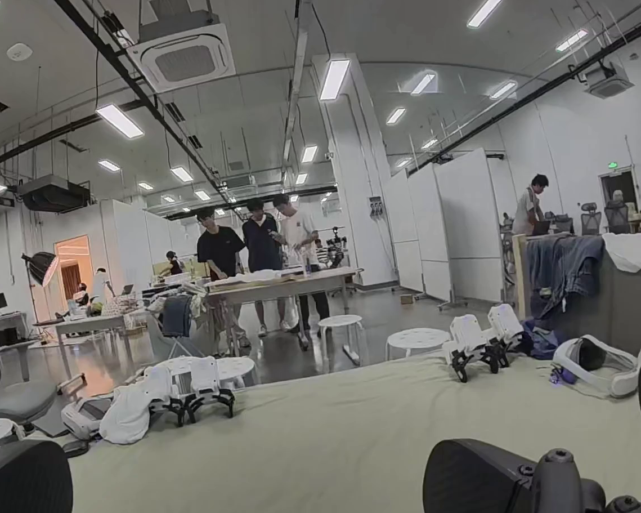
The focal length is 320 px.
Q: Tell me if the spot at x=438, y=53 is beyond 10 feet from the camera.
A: Yes.
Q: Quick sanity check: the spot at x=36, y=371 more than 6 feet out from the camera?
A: Yes.
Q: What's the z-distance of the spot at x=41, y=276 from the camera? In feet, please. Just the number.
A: 16
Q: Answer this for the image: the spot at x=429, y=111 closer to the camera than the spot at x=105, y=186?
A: No.
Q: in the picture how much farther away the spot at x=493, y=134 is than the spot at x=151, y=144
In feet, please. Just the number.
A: 5
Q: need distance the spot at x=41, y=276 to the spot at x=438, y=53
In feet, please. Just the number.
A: 34
